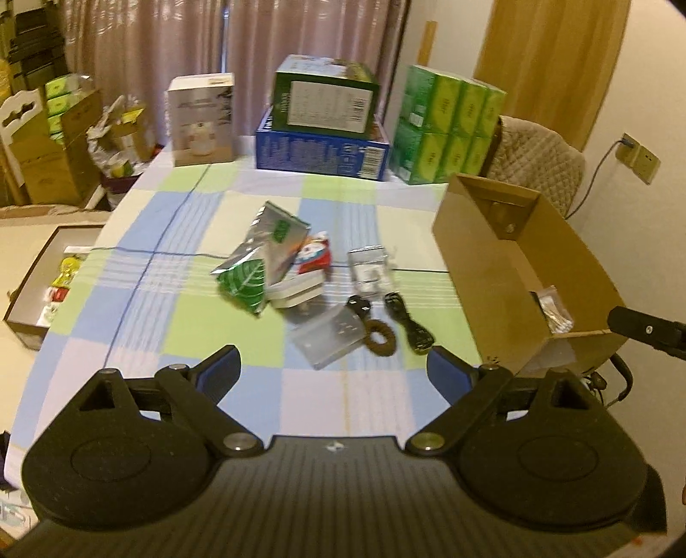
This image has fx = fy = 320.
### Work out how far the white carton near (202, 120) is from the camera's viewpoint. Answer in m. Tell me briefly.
Depth: 0.566 metres.

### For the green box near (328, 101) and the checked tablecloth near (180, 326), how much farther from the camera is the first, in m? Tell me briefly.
Estimated 0.189 metres.

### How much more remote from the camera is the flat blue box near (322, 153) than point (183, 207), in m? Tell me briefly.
Approximately 0.105 metres.

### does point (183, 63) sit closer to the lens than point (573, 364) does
nope

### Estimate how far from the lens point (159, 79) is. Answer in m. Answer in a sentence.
It's 1.256 metres away.

